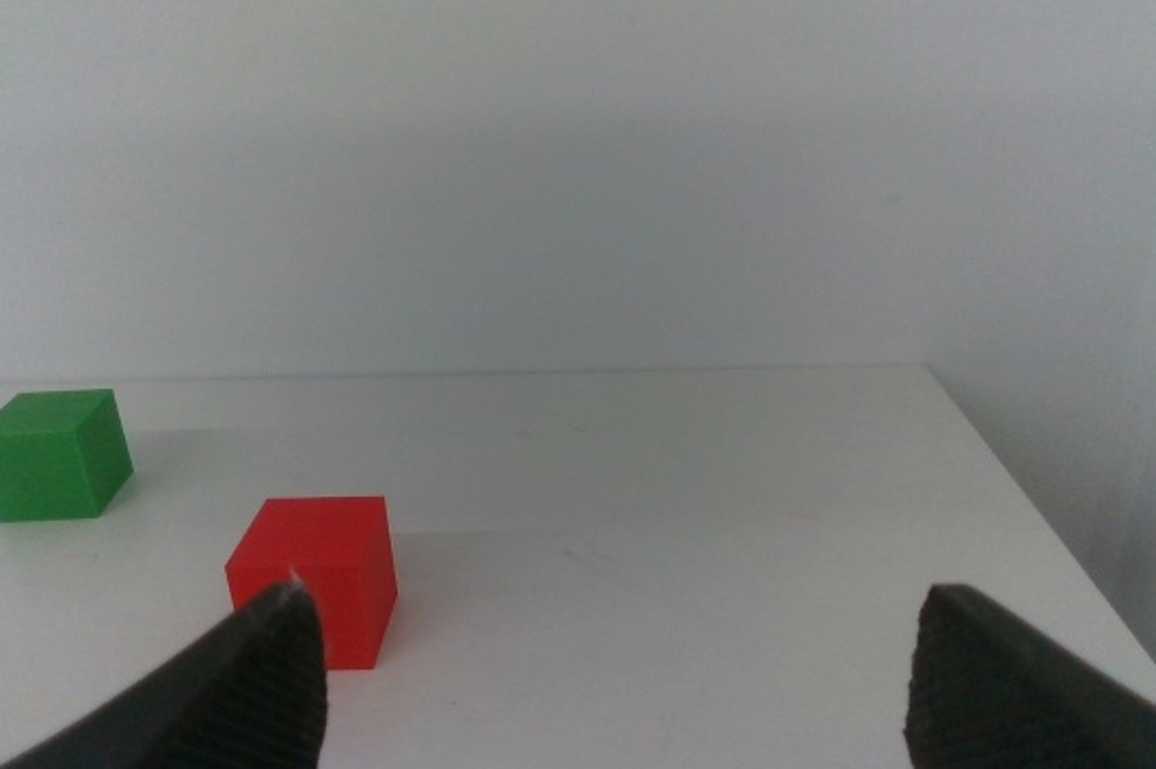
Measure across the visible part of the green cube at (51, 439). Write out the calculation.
Physical size ≈ 7.0 cm
Edge pixels: (49, 391), (56, 518)
Size in the image = sqrt((56 - 49)^2 + (518 - 391)^2) = 127 px
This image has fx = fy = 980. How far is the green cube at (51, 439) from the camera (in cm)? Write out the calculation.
Depth = focal length * physical size / size in the image = 980 * 7.0 / 127 = 54.0 cm
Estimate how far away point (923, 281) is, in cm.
64.3
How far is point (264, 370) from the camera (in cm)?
67.9
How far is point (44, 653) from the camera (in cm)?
39.6
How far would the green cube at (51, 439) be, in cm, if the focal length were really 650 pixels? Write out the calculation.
Depth = focal length * physical size / size in the image = 650 * 7.0 / 127 = 35.8 cm
